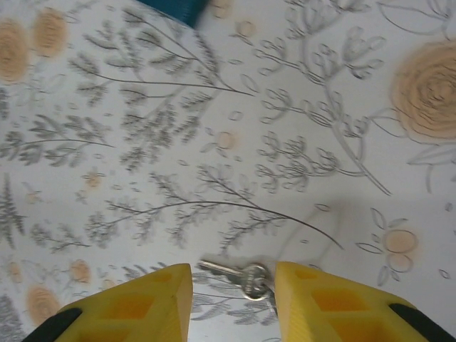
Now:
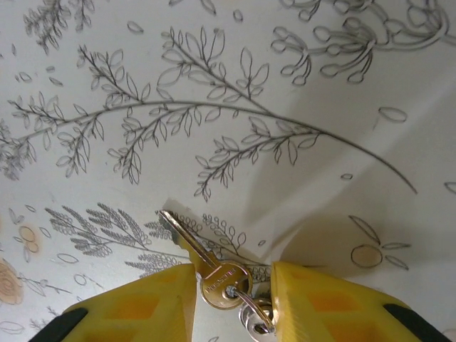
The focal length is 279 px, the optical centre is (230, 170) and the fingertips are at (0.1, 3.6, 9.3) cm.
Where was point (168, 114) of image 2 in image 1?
[202, 208]
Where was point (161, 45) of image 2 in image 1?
[197, 172]
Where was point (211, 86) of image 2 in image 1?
[225, 193]
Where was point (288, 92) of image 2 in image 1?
[267, 196]
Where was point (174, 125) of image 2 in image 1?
[205, 214]
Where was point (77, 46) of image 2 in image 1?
[149, 171]
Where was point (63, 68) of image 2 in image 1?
[141, 183]
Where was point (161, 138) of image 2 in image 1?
[198, 221]
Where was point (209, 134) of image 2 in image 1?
[225, 219]
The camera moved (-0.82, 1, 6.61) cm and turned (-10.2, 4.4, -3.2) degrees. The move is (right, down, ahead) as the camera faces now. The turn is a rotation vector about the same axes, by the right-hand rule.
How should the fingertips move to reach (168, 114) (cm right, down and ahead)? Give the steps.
Match in image 1: (202, 208)
Lens distortion: small
Corrected for the turn = (202, 208) rotated by (10.2, -4.4, 3.2) degrees = (180, 156)
Disparity in y = 156 − 114 = 42 px
Pixels from centre = 156 − 170 = -14 px
Depth = (focal length × move down − pixels from centre × move ahead) ÷ disparity = (279 × 1 − (-14) × 6.61) ÷ 42 = (279 − (-92.54)) ÷ 42 = 371.54 ÷ 42 = 8.8 cm
Right of the camera = (x − centre x) × depth ÷ focal length = (168 − 230) × 8.8 ÷ 279 = -2.0 cm
Down from the camera = (y − centre y) × depth ÷ focal length = (114 − 170) × 8.8 ÷ 279 = -1.8 cm
Offset = (right, down, depth) − fingertips = (-2.0, -1.8, 8.8) − (0.1, 3.6, 9.3) = (-2.1, -5.4, -0.5) cm
Between the fingers? no
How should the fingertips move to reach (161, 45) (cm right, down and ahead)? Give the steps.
Match in image 1: (197, 172)
Lens distortion: small
Corrected for the turn = (197, 172) rotated by (10.2, -4.4, 3.2) degrees = (176, 119)
Disparity in y = 119 − 45 = 74 px
Pixels from centre = 119 − 170 = -51 px
Depth = (focal length × move down − pixels from centre × move ahead) ÷ disparity = (279 × 1 − (-51) × 6.61) ÷ 74 = (279 − (-337.11)) ÷ 74 = 616.11 ÷ 74 = 8.3 cm
Right of the camera = (x − centre x) × depth ÷ focal length = (161 − 230) × 8.3 ÷ 279 = -2.1 cm
Down from the camera = (y − centre y) × depth ÷ focal length = (45 − 170) × 8.3 ÷ 279 = -3.7 cm
Offset = (right, down, depth) − fingertips = (-2.1, -3.7, 8.3) − (0.1, 3.6, 9.3) = (-2.2, -7.3, -1.0) cm
Between the fingers? no
